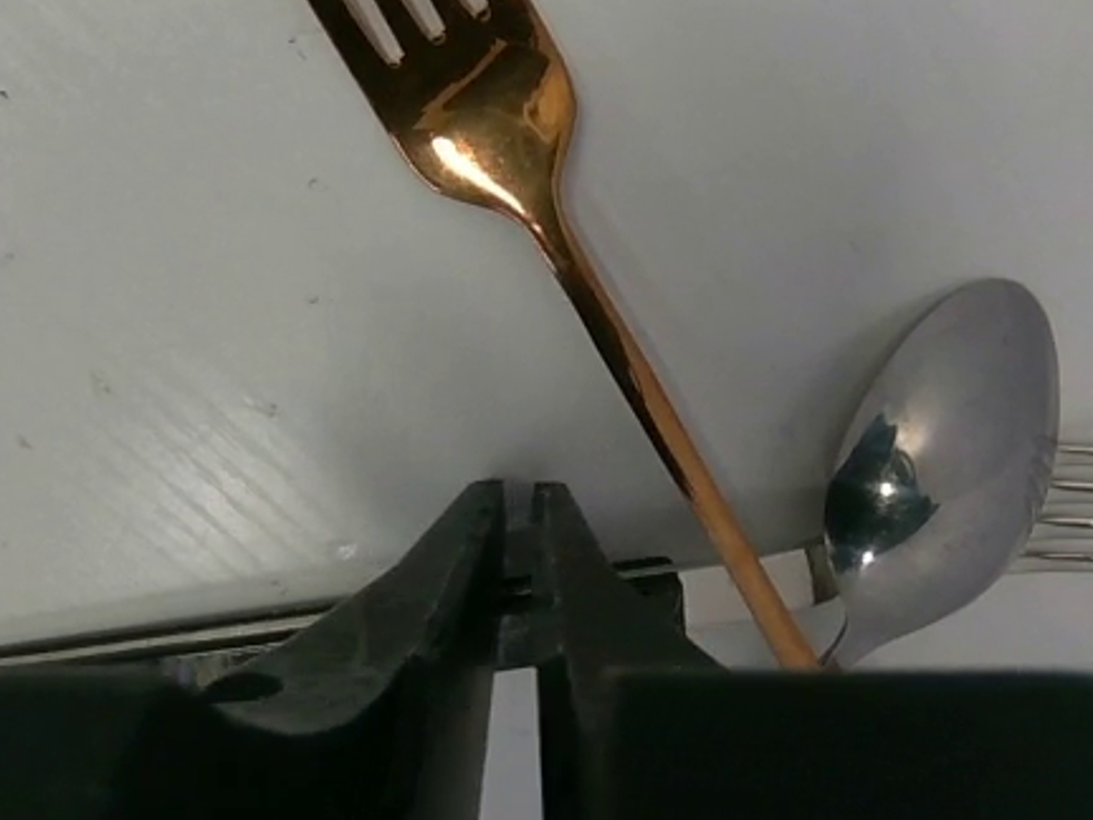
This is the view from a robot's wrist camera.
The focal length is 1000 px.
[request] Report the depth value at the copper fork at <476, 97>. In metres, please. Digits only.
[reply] 0.124
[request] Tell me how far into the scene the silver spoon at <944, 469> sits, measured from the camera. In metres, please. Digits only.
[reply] 0.155
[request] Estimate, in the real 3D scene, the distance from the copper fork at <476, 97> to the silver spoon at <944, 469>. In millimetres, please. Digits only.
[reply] 92
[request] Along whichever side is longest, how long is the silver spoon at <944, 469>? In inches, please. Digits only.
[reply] 2.4
